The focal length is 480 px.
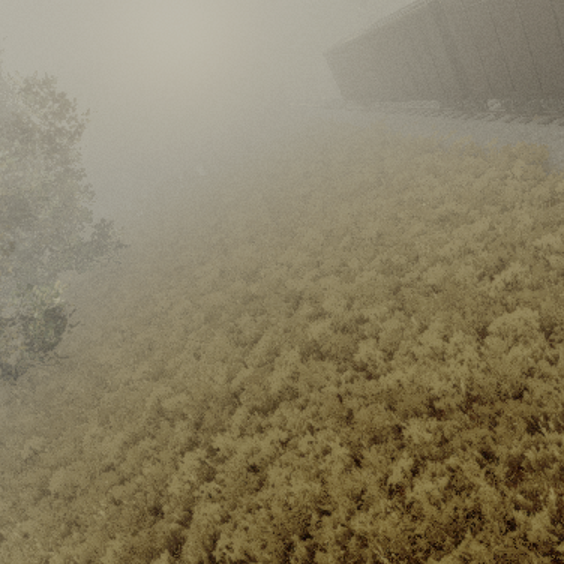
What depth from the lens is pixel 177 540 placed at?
854 cm

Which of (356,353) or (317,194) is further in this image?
(317,194)

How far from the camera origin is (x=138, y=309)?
19628mm

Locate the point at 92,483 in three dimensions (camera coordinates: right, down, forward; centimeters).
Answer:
(-389, 414, 1067)

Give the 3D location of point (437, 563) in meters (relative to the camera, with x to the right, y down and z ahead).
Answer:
(1.76, 3.13, 5.48)

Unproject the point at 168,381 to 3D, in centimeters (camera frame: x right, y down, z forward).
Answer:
(-287, 253, 1291)

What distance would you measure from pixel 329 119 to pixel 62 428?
109 ft

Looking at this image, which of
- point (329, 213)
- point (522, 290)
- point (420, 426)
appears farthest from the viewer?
point (329, 213)

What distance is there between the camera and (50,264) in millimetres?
22370

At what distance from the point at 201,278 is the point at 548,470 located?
46.1ft

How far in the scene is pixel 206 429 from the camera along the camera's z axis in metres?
10.8

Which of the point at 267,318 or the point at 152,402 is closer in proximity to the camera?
the point at 152,402

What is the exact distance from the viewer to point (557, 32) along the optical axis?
36.0 feet

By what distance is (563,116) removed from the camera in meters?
13.9

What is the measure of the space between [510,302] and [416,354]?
197cm

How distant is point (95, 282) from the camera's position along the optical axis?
2628 cm

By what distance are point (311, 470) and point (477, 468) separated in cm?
269

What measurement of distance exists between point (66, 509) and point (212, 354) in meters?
4.46

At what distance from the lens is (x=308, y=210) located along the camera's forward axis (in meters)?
19.7

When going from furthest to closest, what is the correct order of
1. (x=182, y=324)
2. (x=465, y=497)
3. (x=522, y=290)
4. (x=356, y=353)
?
(x=182, y=324) > (x=356, y=353) > (x=522, y=290) > (x=465, y=497)

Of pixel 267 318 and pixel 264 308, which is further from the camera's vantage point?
pixel 264 308
